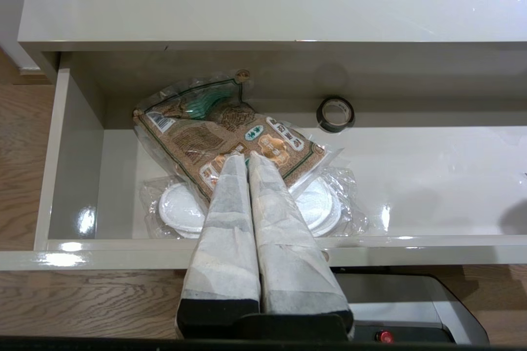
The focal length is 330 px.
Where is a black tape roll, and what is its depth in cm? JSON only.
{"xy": [336, 101], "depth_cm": 60.5}
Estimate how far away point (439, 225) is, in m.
0.553
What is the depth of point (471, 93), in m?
0.602
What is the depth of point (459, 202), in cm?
56.7
